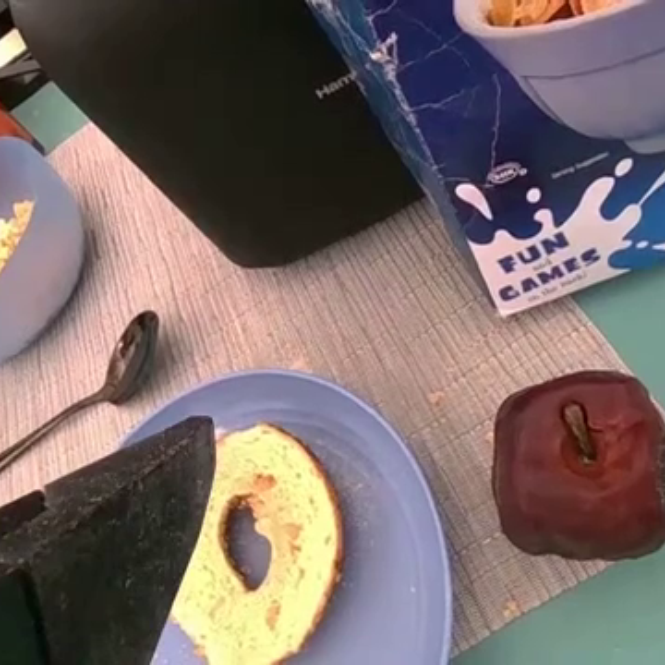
The plate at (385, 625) lies roughly 5.9 in from the fingertips.
